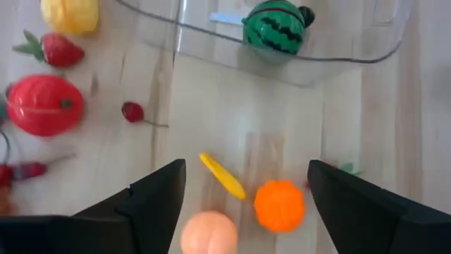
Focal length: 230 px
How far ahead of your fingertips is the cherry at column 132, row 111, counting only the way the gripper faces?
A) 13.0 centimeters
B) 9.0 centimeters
A
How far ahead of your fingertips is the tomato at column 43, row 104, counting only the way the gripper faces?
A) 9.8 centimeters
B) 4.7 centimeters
A
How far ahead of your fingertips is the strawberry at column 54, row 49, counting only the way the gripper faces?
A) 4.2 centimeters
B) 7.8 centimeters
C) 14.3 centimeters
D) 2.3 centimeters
C
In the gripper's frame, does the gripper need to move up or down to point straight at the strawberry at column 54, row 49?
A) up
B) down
A
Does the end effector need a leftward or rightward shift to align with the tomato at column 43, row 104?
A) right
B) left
B
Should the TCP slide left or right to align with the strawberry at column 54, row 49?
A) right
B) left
B
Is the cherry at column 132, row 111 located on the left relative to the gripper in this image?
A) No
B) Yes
B
